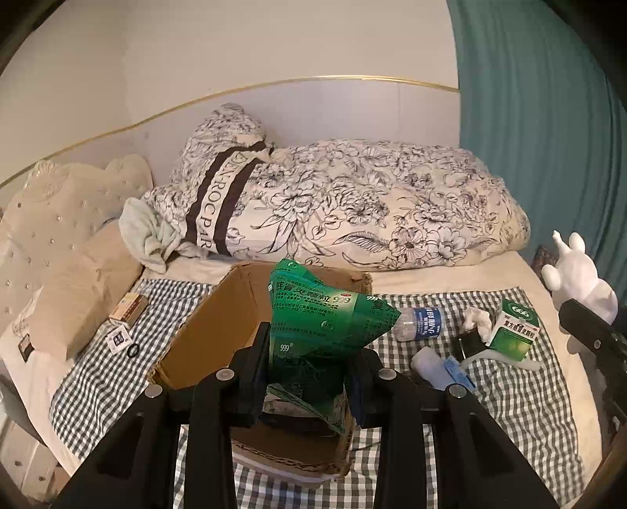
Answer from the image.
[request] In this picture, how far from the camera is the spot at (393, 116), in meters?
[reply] About 0.969 m.
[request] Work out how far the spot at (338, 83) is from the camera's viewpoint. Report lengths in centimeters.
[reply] About 92.9 cm.
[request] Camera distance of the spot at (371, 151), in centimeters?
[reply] About 70.8 cm.
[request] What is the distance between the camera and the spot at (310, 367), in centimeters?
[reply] About 9.2 cm.
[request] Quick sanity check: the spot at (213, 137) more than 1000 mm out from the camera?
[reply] Nope.
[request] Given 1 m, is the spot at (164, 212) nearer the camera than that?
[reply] Yep.
